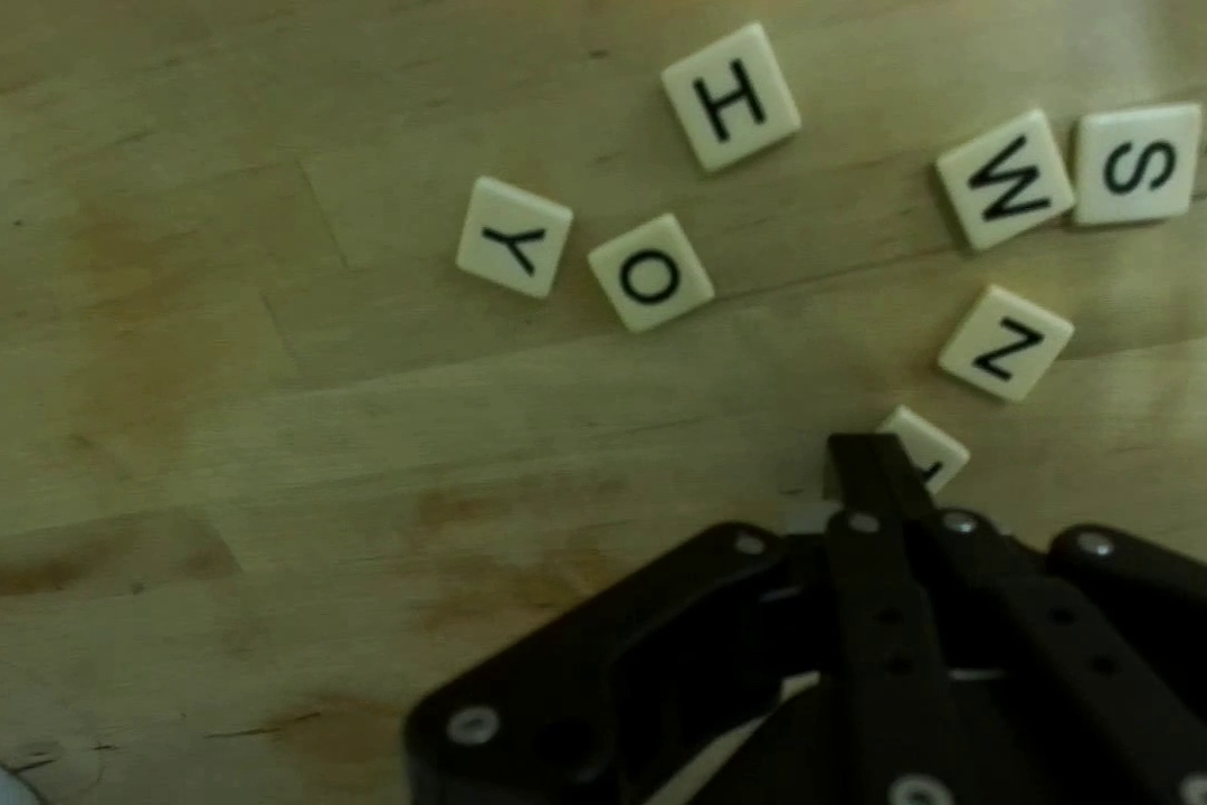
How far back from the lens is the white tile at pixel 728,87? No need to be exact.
5 inches
